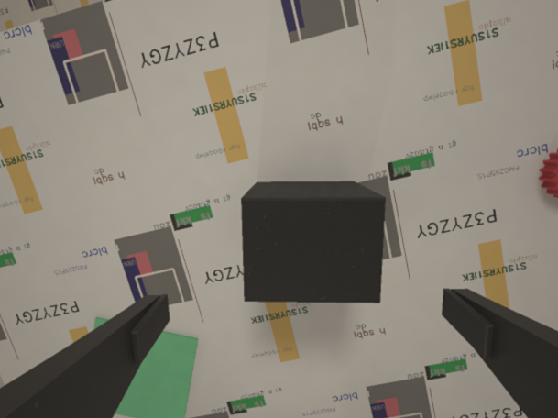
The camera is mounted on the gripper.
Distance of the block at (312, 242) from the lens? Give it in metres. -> ~0.17 metres
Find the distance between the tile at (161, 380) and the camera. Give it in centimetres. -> ~28 centimetres
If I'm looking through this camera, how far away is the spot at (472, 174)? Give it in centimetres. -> ~25 centimetres
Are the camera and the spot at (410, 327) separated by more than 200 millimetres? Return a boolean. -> true
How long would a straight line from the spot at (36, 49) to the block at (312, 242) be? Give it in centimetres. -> ~25 centimetres
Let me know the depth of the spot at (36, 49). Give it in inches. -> ~9 inches
